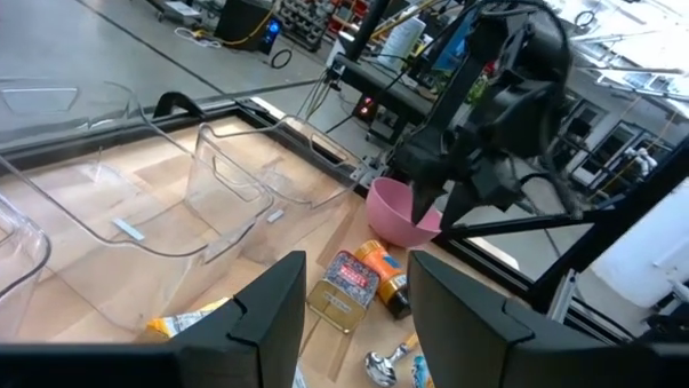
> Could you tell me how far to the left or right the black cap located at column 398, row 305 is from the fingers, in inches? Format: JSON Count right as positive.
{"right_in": 3.3}
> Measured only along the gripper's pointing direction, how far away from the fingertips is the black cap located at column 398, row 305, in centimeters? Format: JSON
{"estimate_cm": 31.8}
